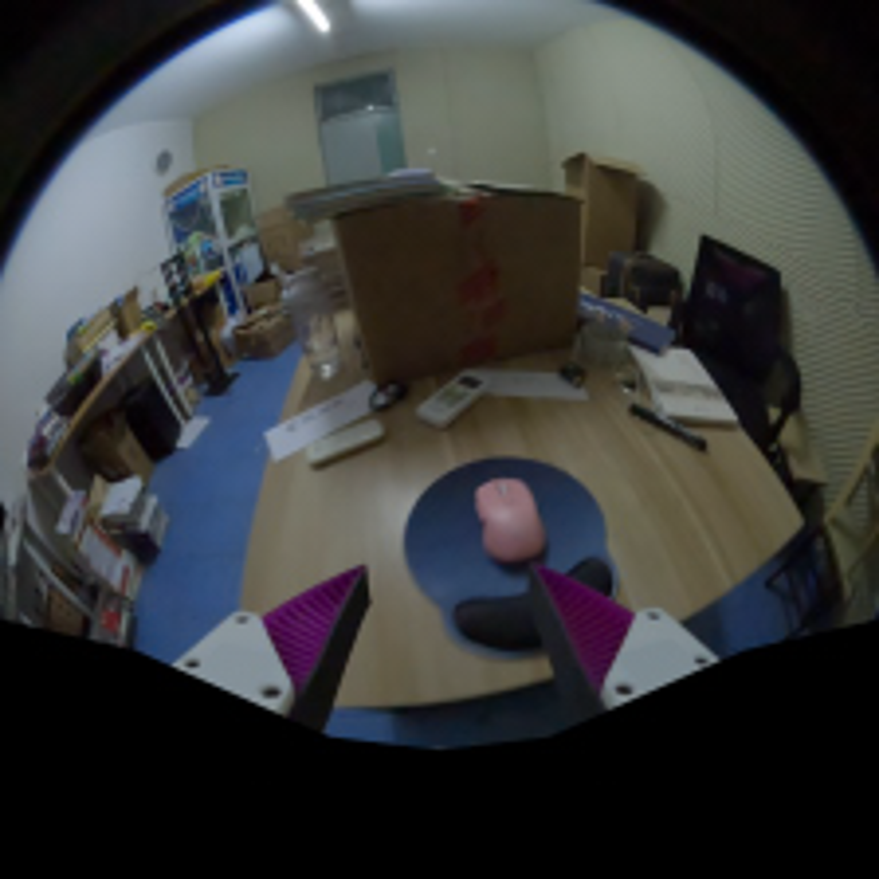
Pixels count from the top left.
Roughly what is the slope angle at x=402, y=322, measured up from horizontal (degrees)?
89°
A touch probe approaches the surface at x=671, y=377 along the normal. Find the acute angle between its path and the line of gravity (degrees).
1°
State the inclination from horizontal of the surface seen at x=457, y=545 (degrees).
1°
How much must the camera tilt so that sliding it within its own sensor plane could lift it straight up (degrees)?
43°
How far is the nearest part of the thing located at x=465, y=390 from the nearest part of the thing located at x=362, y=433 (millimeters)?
55 mm
